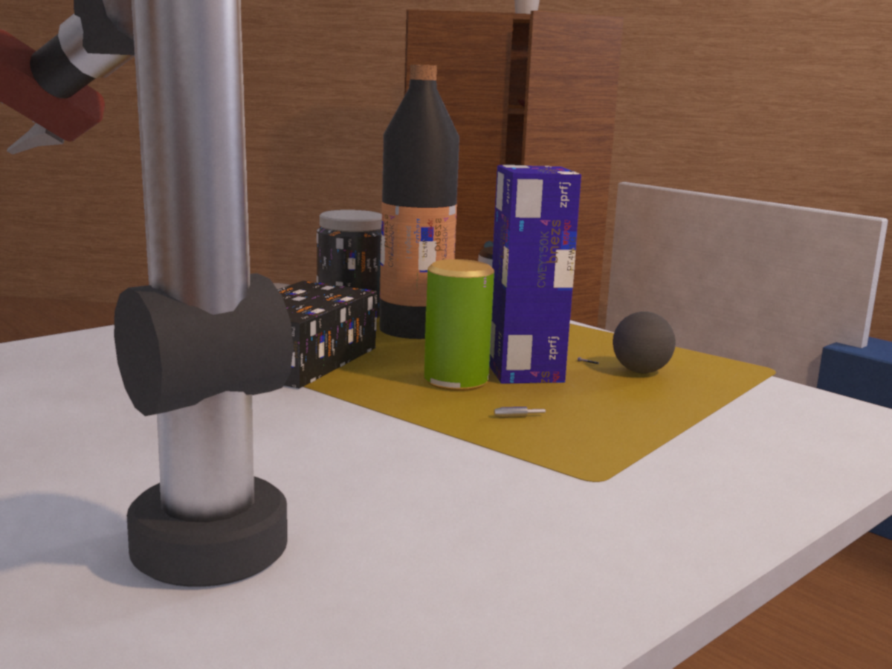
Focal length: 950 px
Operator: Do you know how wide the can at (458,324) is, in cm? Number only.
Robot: 6
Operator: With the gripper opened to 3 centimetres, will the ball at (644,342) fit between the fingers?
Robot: nope
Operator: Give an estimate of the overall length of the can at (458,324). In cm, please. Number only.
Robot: 13
